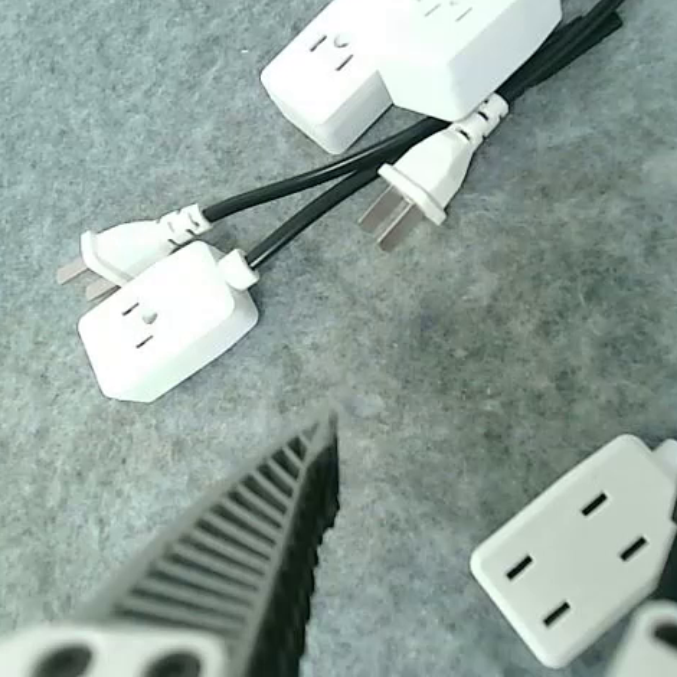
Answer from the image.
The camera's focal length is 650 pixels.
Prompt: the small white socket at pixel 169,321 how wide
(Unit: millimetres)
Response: 33 millimetres

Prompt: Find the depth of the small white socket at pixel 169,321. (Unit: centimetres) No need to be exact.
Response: 19 centimetres

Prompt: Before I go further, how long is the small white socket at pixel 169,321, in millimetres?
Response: 55 millimetres

